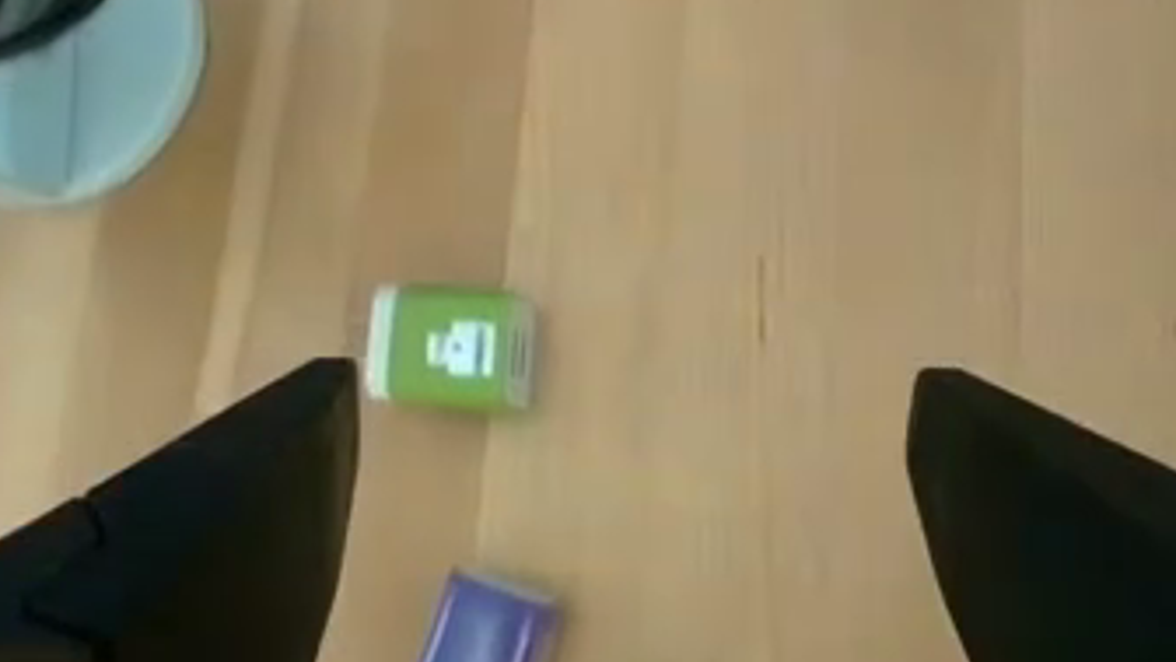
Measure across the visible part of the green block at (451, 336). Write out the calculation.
Real span: about 3.0 cm
Opposite edges: (446, 404), (456, 289)
Span in the image = sqrt((456 - 446)^2 + (404 - 289)^2) = 115 px
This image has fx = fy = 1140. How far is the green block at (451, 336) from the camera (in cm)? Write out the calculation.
Distance = focal length * real span / span in the image = 1140 * 3.0 / 115 = 29.7 cm
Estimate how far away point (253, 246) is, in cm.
35.6
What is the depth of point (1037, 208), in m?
0.296
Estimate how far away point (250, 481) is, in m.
0.078
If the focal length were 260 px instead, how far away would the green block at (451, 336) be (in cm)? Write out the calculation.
Distance = focal length * real span / span in the image = 260 * 3.0 / 115 = 6.8 cm
